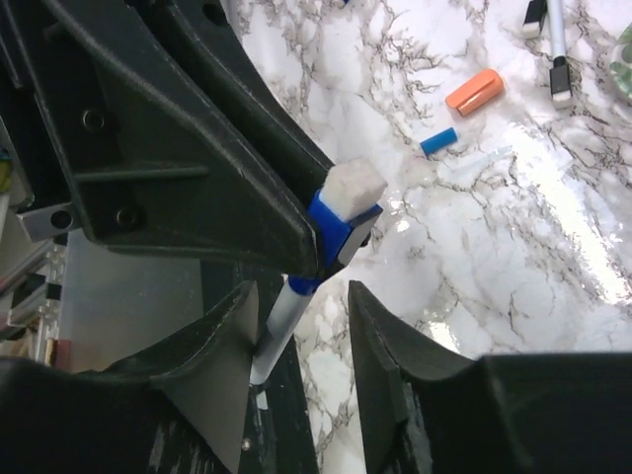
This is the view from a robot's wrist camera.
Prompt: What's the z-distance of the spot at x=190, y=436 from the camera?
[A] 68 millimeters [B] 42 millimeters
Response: [A]

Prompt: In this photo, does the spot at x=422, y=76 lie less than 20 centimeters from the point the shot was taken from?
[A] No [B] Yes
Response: [A]

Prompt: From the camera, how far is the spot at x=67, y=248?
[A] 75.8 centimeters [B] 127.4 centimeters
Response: [A]

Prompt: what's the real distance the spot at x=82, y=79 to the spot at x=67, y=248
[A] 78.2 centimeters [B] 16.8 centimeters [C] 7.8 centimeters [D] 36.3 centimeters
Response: [A]

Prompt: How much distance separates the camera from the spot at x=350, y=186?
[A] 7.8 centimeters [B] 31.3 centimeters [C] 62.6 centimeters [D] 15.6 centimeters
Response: [A]

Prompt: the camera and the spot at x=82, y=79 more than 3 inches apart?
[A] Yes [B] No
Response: [A]

